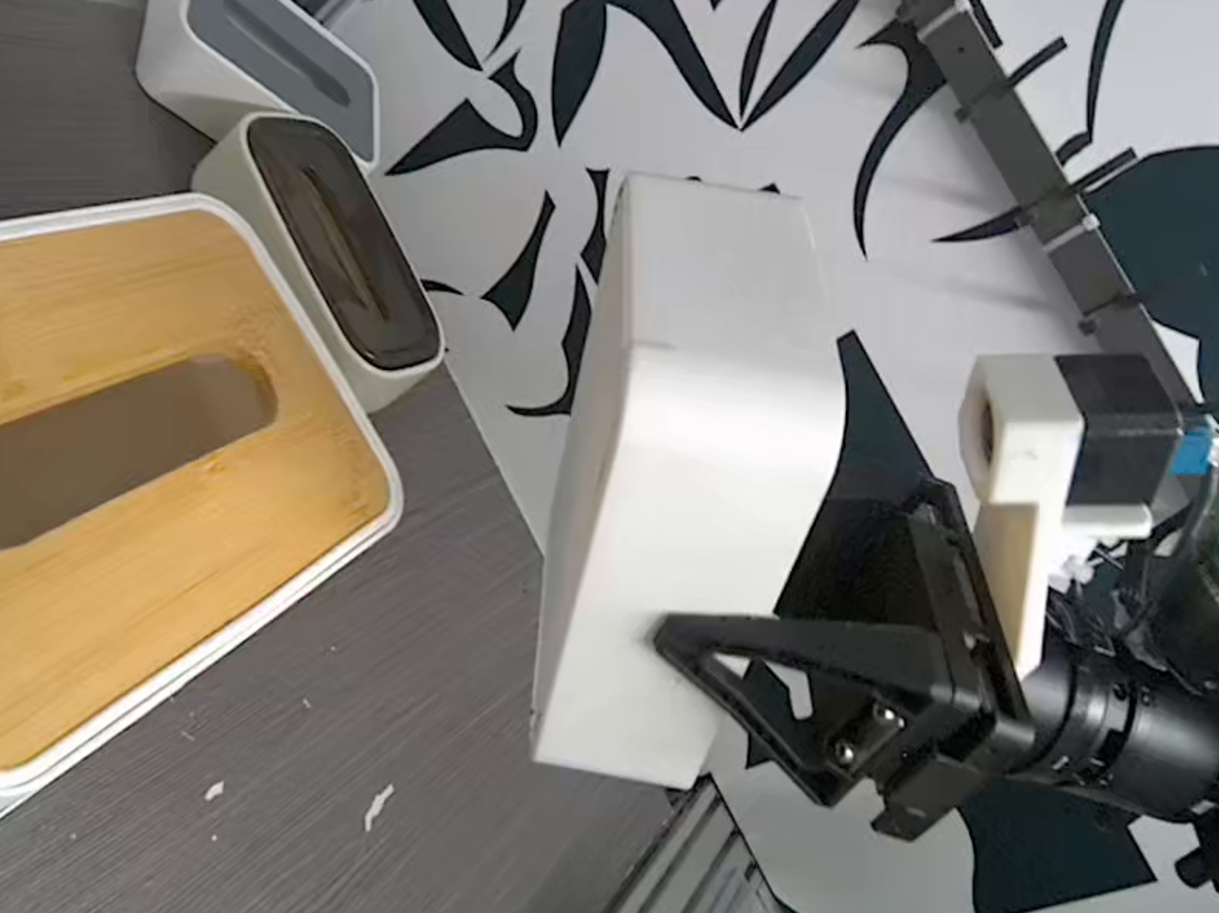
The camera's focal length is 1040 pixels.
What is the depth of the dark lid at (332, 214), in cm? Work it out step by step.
Real size: about 19.2 cm
Endpoints: (281, 116), (411, 367)
Size in pixels = sqrt((411 - 281)^2 + (367 - 116)^2) = 283 px
Depth = focal length * real size / size in pixels = 1040 * 19.2 / 283 = 70.6 cm
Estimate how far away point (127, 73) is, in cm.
74.4
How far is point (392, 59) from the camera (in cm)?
94.4
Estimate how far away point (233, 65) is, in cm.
74.2
